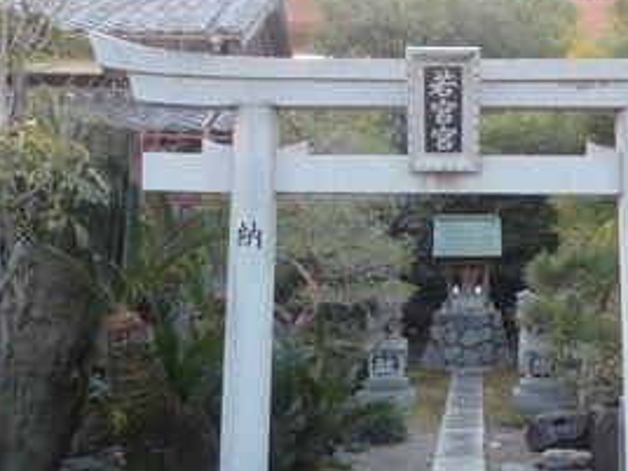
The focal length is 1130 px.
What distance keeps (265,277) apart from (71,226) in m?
1.41

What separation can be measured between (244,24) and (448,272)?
6855 millimetres

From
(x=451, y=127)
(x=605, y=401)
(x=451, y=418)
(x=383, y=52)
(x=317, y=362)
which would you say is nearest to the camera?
(x=451, y=127)

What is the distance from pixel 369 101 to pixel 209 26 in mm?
9406

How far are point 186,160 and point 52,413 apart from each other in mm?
2054

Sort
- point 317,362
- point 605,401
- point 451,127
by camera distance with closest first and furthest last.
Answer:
point 451,127, point 317,362, point 605,401

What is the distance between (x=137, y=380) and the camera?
7193 mm

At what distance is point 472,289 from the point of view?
20251 mm

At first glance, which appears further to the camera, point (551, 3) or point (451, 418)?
point (551, 3)

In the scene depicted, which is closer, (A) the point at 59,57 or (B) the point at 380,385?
(A) the point at 59,57

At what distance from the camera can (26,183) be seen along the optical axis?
256 inches

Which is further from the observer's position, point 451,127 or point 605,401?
point 605,401

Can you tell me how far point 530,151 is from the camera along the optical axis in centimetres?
822

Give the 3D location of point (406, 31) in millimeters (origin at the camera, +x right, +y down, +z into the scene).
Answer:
(1742, -3767, 21313)

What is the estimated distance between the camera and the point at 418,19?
21257 millimetres

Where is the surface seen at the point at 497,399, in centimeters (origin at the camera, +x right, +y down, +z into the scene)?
(259, 231, 1568)

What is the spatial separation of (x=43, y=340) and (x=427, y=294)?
49.1 feet

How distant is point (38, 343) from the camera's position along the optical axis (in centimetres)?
748

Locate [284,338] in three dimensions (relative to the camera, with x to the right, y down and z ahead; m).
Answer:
(-0.22, 0.78, 8.60)

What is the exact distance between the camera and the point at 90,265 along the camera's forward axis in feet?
24.3

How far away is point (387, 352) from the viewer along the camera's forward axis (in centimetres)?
1604

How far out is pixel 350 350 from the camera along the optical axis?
1211cm

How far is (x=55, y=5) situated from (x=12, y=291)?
8.76 m
